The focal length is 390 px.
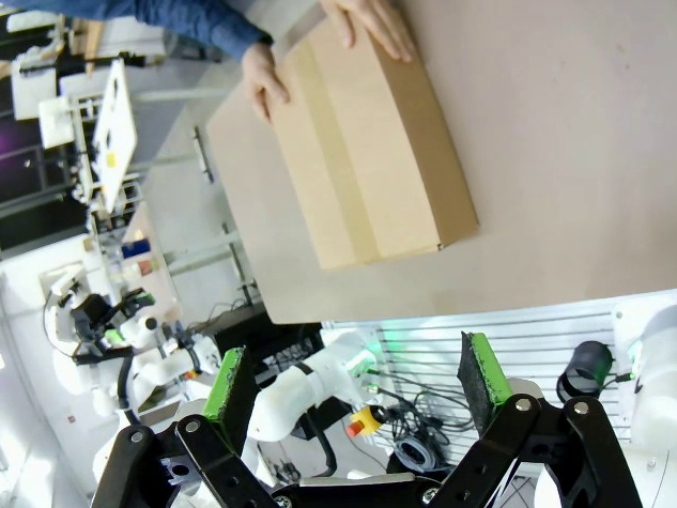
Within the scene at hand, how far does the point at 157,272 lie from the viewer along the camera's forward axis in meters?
1.723

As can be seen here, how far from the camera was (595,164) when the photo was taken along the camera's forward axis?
38.3 cm

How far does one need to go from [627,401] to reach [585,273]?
296 mm

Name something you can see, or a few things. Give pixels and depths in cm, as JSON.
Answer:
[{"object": "box", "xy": [372, 157], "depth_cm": 49.9}]

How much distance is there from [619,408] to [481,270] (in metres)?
0.372

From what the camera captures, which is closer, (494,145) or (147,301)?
(494,145)

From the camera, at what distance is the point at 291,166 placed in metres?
0.633

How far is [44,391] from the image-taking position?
132.88 inches

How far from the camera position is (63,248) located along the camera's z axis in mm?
4062

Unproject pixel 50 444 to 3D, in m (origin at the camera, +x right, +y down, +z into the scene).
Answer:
(-3.101, 2.026, 2.995)

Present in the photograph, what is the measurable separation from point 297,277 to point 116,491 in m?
0.835

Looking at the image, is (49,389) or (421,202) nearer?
(421,202)

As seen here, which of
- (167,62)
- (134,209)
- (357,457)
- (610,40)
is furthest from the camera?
(134,209)

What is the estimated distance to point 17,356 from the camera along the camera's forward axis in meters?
3.243

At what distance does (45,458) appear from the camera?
8.506 feet

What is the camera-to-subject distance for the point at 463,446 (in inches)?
33.26

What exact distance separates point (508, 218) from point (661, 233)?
0.212 meters

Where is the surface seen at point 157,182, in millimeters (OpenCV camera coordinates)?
(-1797, -718, 3559)
